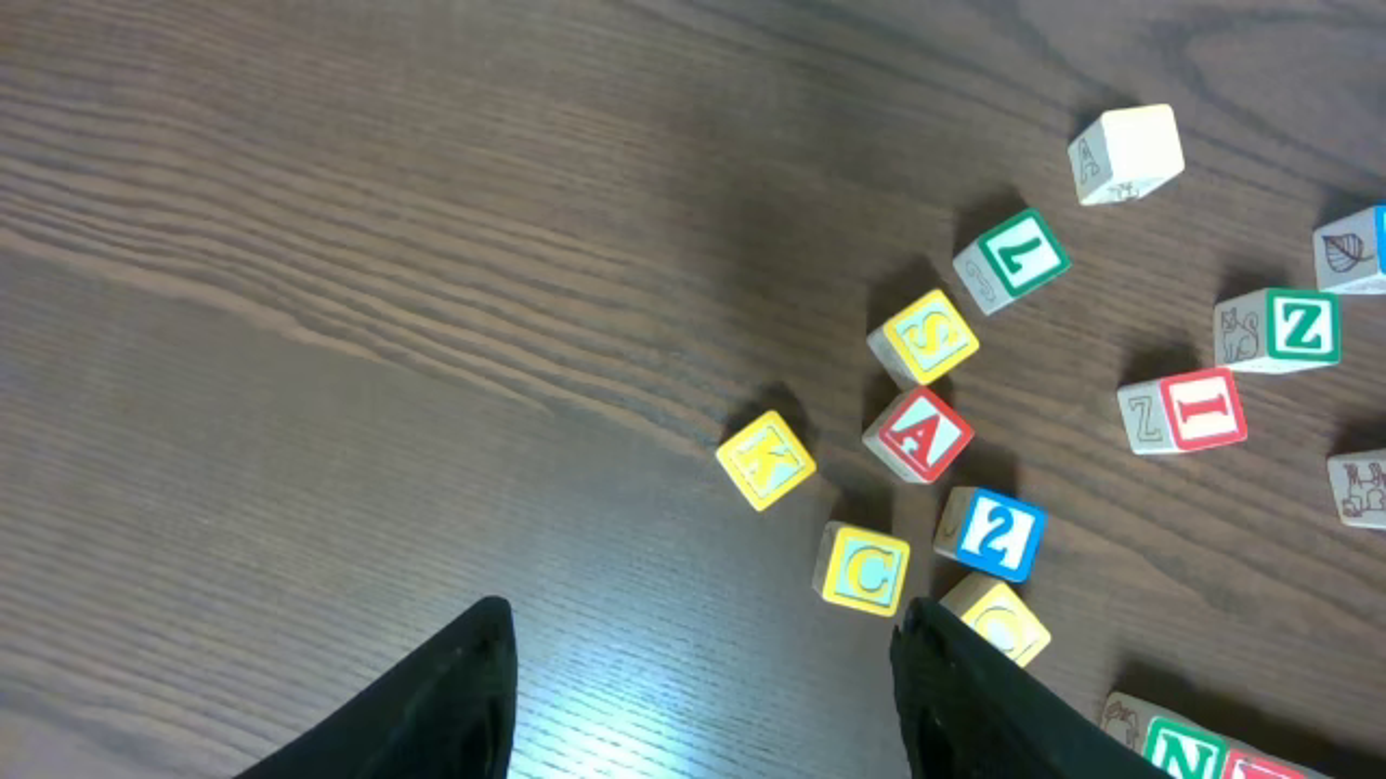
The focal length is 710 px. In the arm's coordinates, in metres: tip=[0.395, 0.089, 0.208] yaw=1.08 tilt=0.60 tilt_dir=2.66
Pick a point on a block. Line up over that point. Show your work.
Block: at (1122, 152)
Going straight down, the gripper lands at: (695, 538)
Gap right in the picture ≈ 0.178 m
Gap up in the picture ≈ 0.162 m
Picture right, in the arm's axes = (cos(yaw), sin(yaw)) = (cos(1.08), sin(1.08)) = (0.471, 0.882)
Picture up, in the arm's axes = (-sin(yaw), cos(yaw)) = (-0.882, 0.471)
Move = gap right × picture right + gap up × picture up = 0.178 × (0.471, 0.882) + 0.162 × (-0.882, 0.471) = (-0.059, 0.233) m
Target = tip + move = (0.395, 0.089) + (-0.059, 0.233) = (0.336, 0.322) m
Distance to move = √((-0.059)² + 0.233²) = 0.240 m
Lined up before the move (within 0.02 m)? 0.240 ≥ 0.02, so no
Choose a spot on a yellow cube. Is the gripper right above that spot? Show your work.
Yellow cube: at (863, 559)
Going straight down, the gripper lands at: (695, 538)
Gap right in the picture ≈ 0.065 m
Gap up in the picture ≈ -0.006 m
Picture right, in the arm's axes = (cos(yaw), sin(yaw)) = (cos(1.08), sin(1.08)) = (0.471, 0.882)
Picture up, in the arm's axes = (-sin(yaw), cos(yaw)) = (-0.882, 0.471)
Move = gap right × picture right + gap up × picture up = 0.065 × (0.471, 0.882) + (-0.006) × (-0.882, 0.471) = (0.036, 0.055) m
Target = tip + move = (0.395, 0.089) + (0.036, 0.055) = (0.431, 0.144) m
Distance to move = √(0.036² + 0.055²) = 0.066 m
Lined up (within 0.02 m)? 0.066 ≥ 0.02, so no
